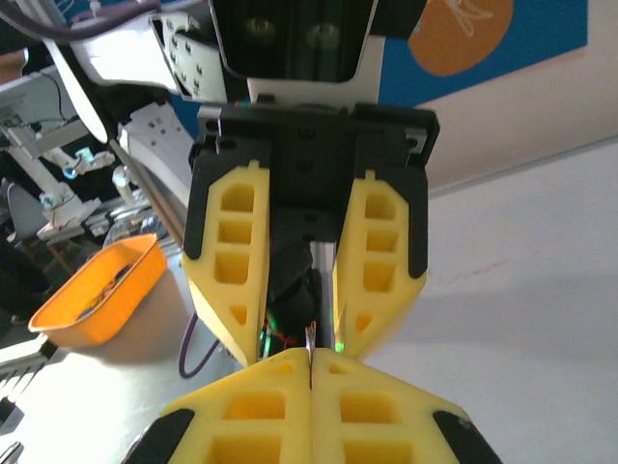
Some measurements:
Distance of the orange bin near (x=98, y=284) from the lens? around 75.6 cm
Is it the case that the surface at (x=442, y=381) is closer to the camera than the surface at (x=45, y=96)? Write 1 for yes and 0 for no. 1
Work out how far the surface at (x=488, y=405) is from the surface at (x=442, y=381). around 4.5 cm
How much distance separates the camera from the surface at (x=146, y=188)? around 70.5 cm
What's the z-distance of the surface at (x=16, y=434) from the camera? around 51.9 cm
Next: depth of the surface at (x=488, y=405) minus depth of the surface at (x=239, y=197). around 20.2 cm
